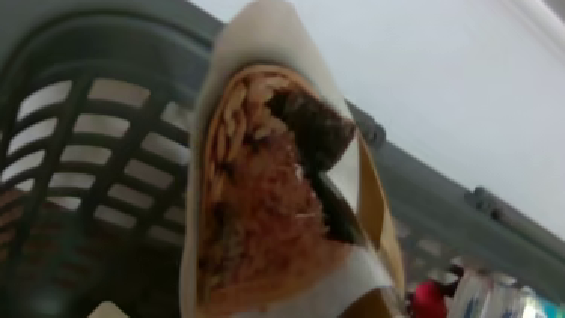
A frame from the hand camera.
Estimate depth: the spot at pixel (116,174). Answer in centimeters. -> 26.3 centimeters
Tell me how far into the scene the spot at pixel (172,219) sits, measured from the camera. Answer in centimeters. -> 29.5 centimeters
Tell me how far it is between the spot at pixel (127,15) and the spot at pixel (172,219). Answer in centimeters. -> 14.1 centimeters
